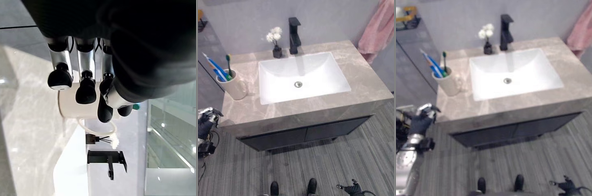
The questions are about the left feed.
Input: Estimate the real-world distance between the spot at pixel [38, 76] and the spot at pixel [110, 30].
Output: approximately 0.151 metres
Input: is the spot at pixel [27, 143] nearer to camera compared to the spot at pixel [49, 85]
Write 1 for yes and 0 for no.
Output: 0
Input: Give me the depth of the spot at pixel [110, 30].
Output: approximately 0.062 metres
Input: What's the distance to the spot at pixel [38, 76] from the camera position?
Output: approximately 0.184 metres
Input: What's the camera depth reading for the spot at pixel [90, 30]?
Output: approximately 0.072 metres
Input: For this image, determine the depth of the spot at pixel [87, 65].
Output: approximately 0.162 metres
Input: the camera and the spot at pixel [2, 161] less than 0.089 metres apart? Write 1 for yes and 0 for no.
Output: 0
